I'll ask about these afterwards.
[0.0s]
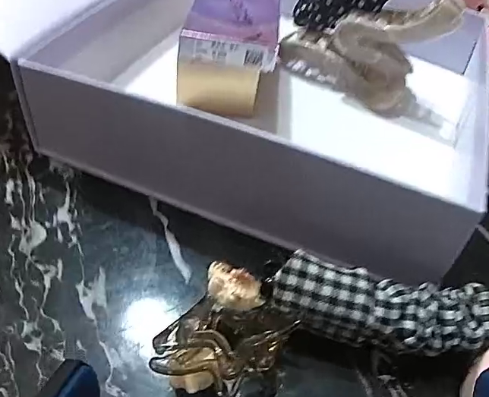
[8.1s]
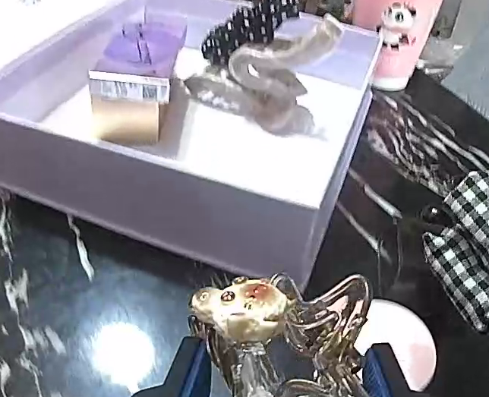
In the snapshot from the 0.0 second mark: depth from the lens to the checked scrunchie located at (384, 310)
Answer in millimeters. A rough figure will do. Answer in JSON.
{"estimate_mm": 155}
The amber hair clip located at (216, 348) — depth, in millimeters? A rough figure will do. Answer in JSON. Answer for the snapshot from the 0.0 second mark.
{"estimate_mm": 150}
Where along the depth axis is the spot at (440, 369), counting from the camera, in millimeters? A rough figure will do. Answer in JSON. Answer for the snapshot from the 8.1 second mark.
{"estimate_mm": 202}
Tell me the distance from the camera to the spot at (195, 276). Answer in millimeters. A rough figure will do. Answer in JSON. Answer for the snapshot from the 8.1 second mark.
{"estimate_mm": 237}
